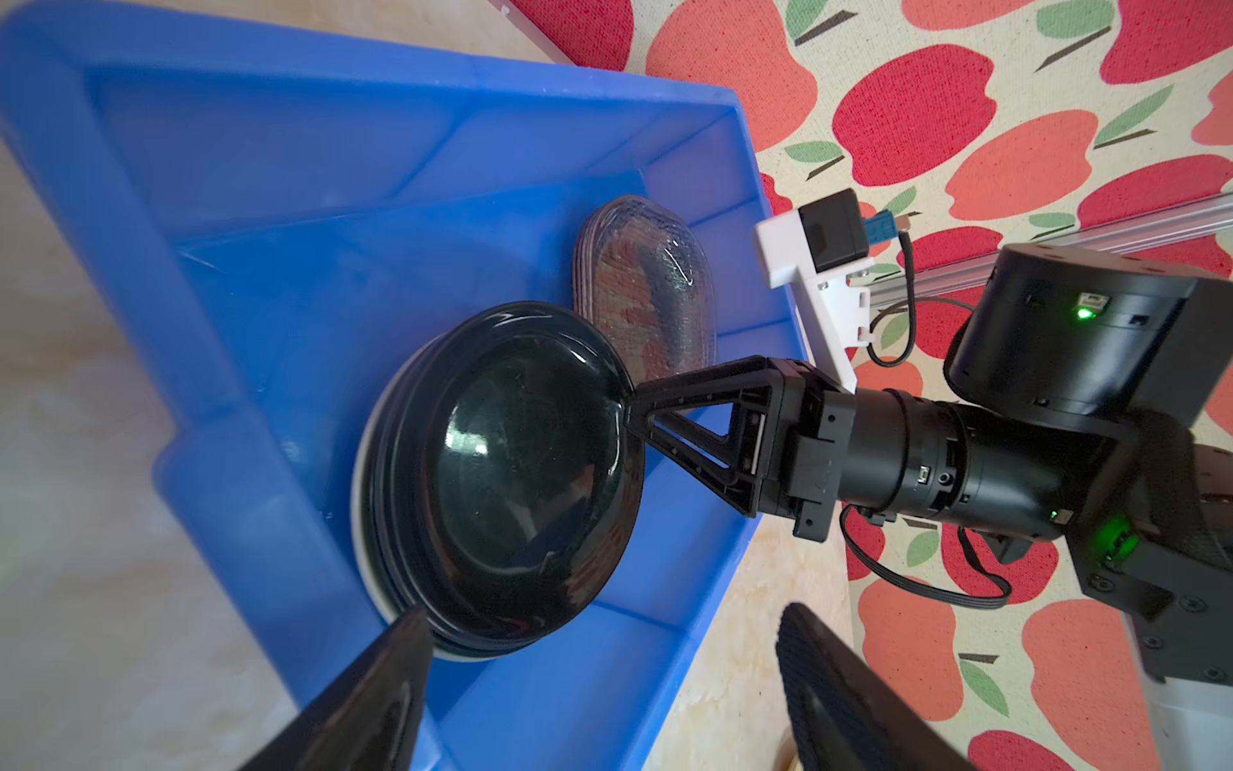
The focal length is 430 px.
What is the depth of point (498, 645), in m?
0.19
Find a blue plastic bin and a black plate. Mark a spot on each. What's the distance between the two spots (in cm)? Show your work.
Blue plastic bin: at (302, 194), depth ~ 15.8 cm
Black plate: at (503, 469), depth ~ 20.5 cm
Offset across the image ~ 12.1 cm
Depth offset = 20.5 - 15.8 = 4.7 cm
Straight-line distance = sqrt(offset across the image**2 + depth offset**2) = sqrt(12.1**2 + 4.7**2) = 13.0 cm
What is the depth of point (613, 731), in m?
0.17
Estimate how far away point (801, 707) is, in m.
0.09
